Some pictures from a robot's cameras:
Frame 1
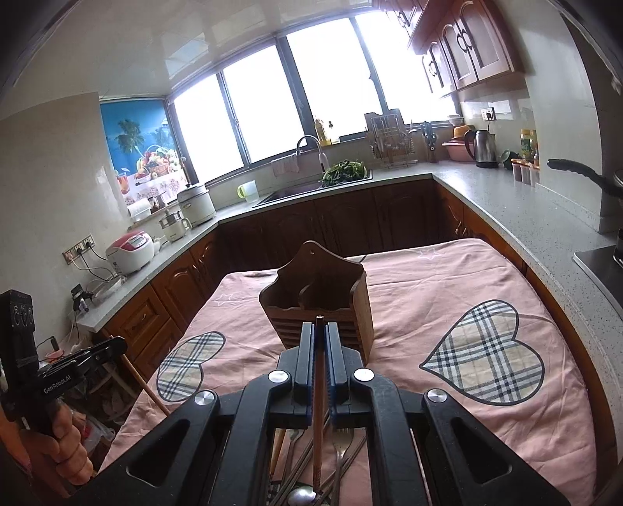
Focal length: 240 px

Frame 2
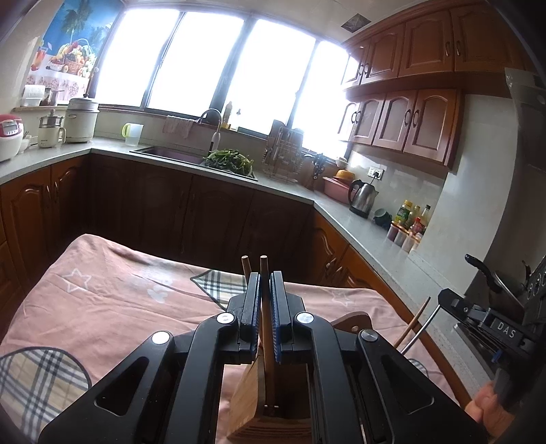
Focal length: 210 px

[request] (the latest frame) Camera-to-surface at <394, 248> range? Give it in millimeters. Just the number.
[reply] 862
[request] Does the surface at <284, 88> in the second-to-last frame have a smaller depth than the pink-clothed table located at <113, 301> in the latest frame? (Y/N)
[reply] N
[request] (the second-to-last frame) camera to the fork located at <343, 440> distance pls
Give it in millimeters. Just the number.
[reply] 244
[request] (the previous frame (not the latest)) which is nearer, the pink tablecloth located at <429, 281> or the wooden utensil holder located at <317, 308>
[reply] wooden utensil holder
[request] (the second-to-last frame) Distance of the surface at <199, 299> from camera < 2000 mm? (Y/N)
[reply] Y
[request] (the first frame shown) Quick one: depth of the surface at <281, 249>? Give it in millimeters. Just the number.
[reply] 1585
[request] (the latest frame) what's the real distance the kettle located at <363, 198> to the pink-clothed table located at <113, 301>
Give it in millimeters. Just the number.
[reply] 1402
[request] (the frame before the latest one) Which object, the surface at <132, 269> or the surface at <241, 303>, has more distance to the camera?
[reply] surface at <132, 269>
